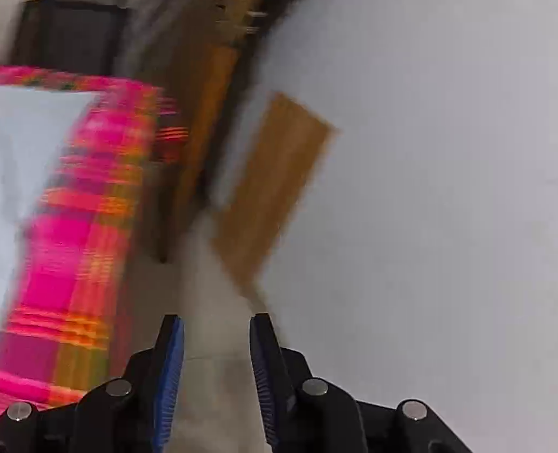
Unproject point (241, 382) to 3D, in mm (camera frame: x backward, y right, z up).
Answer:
(-993, -108, -506)

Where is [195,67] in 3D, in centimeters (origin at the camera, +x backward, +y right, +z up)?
(-103.1, -26.7, 55.4)

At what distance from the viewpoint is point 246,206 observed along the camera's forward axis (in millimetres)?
1177

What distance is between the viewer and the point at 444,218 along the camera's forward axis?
2.210ft

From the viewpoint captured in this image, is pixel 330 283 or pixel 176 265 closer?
pixel 330 283

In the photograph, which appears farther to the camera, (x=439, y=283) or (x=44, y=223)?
(x=439, y=283)

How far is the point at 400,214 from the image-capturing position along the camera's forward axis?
0.767m

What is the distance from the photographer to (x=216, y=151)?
1.486 m

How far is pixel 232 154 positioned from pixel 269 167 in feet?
1.169

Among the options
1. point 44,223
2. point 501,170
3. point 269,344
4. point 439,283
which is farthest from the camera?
point 439,283

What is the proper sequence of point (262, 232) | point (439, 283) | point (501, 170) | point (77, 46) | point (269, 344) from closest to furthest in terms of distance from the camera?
point (269, 344), point (501, 170), point (439, 283), point (77, 46), point (262, 232)

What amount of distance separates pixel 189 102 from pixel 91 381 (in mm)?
1013

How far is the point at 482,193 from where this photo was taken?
1.965 ft

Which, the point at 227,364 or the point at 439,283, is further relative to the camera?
the point at 227,364

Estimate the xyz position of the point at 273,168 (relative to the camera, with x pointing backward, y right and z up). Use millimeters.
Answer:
(-1071, -17, 187)

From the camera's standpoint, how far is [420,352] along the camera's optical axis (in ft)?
2.286

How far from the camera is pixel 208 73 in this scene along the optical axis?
2.876ft

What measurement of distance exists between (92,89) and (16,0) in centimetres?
103.7

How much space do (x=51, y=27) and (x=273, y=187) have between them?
92.6 centimetres

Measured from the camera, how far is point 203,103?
0.892 meters

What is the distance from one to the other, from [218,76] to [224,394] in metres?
0.950

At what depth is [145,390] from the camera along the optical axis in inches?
2.91

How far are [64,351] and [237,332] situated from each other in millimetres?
999
